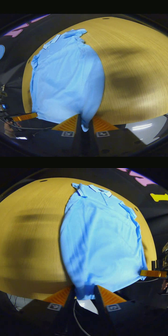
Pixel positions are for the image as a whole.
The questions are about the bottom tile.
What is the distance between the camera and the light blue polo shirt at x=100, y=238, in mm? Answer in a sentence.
From where the picture was taken, the light blue polo shirt at x=100, y=238 is about 180 mm away.
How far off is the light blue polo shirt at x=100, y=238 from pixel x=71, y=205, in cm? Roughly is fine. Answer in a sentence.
The distance separating pixel x=71, y=205 and the light blue polo shirt at x=100, y=238 is roughly 14 cm.
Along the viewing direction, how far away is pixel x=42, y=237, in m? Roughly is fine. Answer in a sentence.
Pixel x=42, y=237 sits 0.13 m from the camera.
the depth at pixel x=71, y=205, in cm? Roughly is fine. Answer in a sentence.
Relative to the camera, pixel x=71, y=205 sits at a depth of 17 cm.
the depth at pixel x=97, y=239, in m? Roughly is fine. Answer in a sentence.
From the lens, pixel x=97, y=239 is about 0.17 m away.
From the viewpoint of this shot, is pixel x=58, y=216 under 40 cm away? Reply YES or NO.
YES
